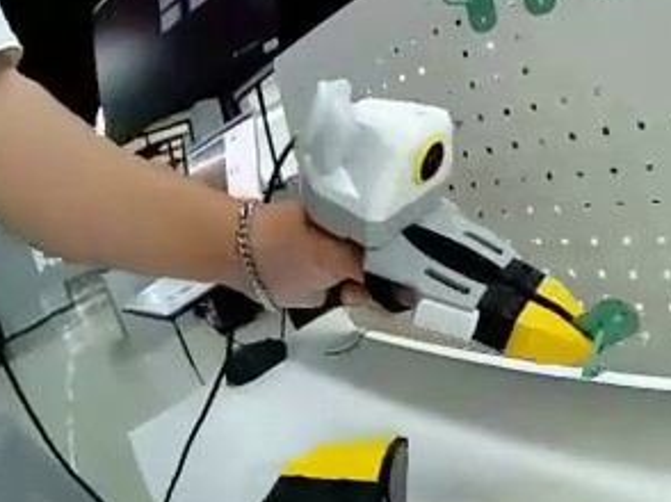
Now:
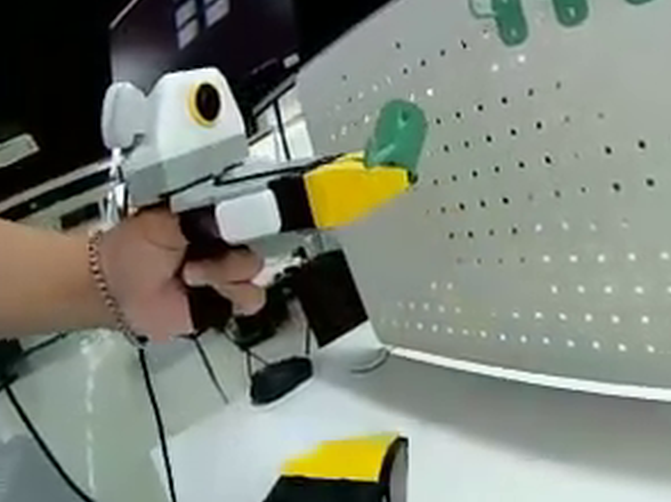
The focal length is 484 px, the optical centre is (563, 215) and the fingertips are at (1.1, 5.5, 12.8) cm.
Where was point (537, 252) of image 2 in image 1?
[502, 235]
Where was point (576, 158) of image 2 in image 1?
[541, 144]
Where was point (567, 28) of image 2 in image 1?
[535, 16]
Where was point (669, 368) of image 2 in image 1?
[635, 354]
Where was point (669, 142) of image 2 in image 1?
[632, 129]
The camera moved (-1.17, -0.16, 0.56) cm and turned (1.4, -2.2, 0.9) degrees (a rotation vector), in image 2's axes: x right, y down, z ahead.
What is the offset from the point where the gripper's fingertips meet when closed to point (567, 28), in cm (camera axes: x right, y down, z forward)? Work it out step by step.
Match in image 1: (535, 16)
Lens distortion: too large to triangulate
Estimated depth ≈ 31.2 cm
Right of the camera ≈ 0.3 cm
Down from the camera ≈ -12.7 cm
From the fingertips = (right, down, depth) - fingertips = (0.3, -12.7, 31.2) - (1.1, 5.5, 12.8) = (-0.8, -18.2, 18.4) cm
Is that point where the fingertips would close? no
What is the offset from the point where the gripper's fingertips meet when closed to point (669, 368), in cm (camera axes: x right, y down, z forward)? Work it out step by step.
Match in image 1: (635, 354)
Lens distortion: too large to triangulate
Estimated depth ≈ 35.8 cm
Right of the camera ≈ 8.3 cm
Down from the camera ≈ 12.0 cm
From the fingertips = (right, down, depth) - fingertips = (8.3, 12.0, 35.8) - (1.1, 5.5, 12.8) = (7.2, 6.5, 23.0) cm
Is that point where the fingertips would close? no
